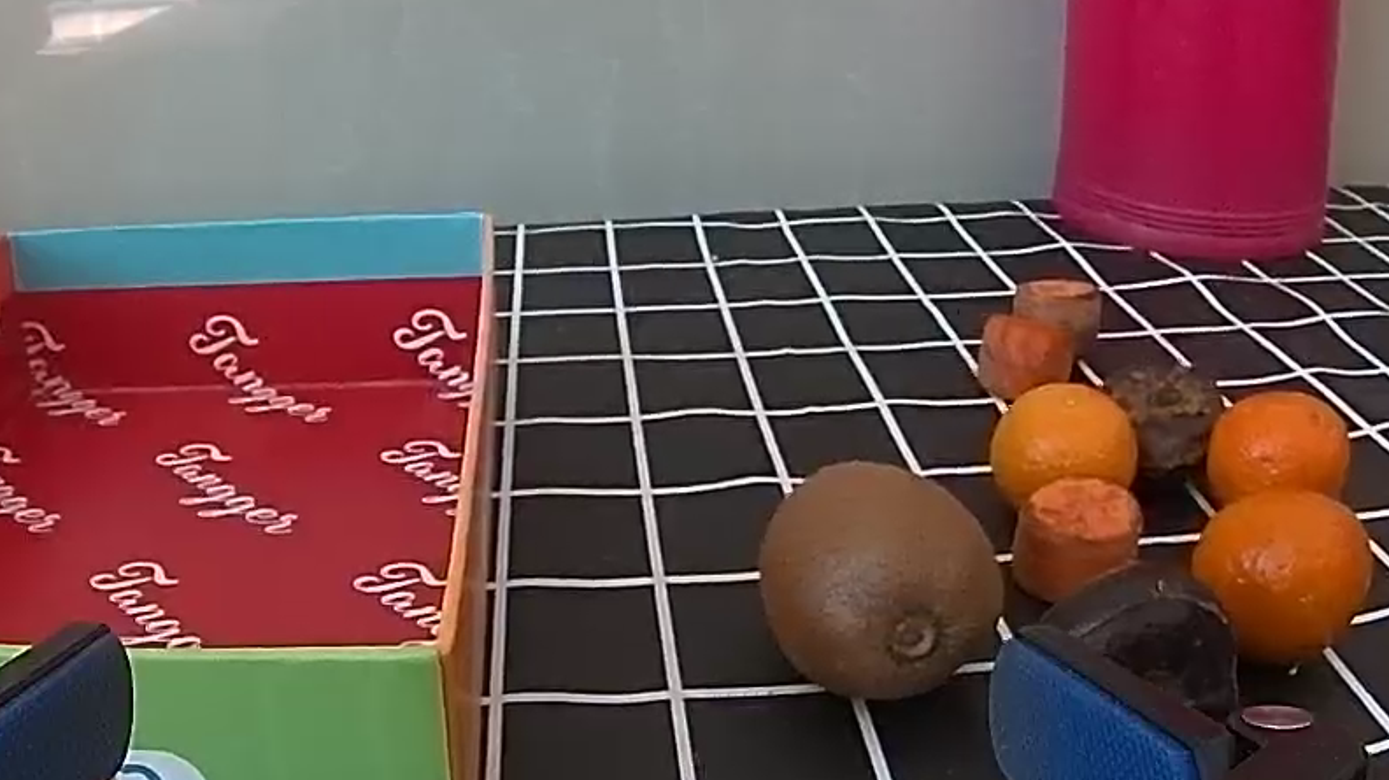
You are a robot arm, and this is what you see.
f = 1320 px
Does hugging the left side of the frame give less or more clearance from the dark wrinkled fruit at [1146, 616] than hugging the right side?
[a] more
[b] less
[a] more
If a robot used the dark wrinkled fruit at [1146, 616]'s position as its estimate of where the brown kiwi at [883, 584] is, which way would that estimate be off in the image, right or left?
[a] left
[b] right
[b] right
